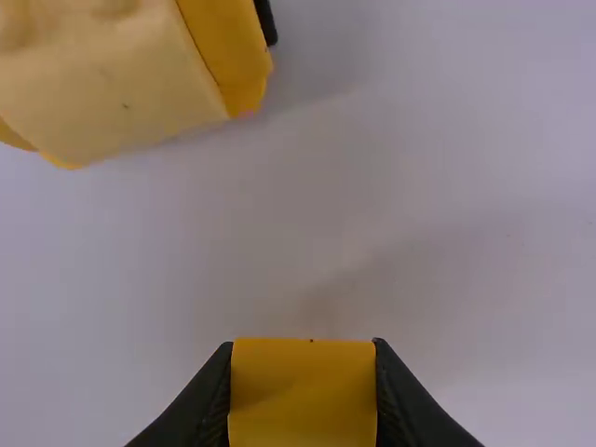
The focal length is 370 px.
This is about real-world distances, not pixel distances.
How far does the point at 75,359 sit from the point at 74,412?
0.024 m

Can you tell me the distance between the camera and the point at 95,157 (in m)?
0.072

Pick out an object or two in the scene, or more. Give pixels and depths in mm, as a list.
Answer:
- yellow block (303,396): 82 mm

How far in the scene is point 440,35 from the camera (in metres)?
0.088

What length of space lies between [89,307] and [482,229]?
12.3 centimetres

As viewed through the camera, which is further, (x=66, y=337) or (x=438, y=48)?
(x=66, y=337)

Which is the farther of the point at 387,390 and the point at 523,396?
the point at 523,396

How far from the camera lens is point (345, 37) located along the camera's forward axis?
0.287 ft

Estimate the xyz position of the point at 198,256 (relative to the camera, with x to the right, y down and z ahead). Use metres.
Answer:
(-0.030, 0.008, 0.108)

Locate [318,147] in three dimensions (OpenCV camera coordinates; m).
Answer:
(0.005, -0.021, 0.097)

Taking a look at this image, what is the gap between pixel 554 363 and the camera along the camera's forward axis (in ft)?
0.435

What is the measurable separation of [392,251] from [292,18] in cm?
6.9

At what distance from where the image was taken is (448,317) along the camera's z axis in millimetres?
122

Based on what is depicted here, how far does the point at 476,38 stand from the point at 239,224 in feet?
0.254

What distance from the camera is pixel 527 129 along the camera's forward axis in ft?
0.323

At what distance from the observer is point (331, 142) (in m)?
0.097

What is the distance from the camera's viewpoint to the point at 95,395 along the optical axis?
0.127 meters
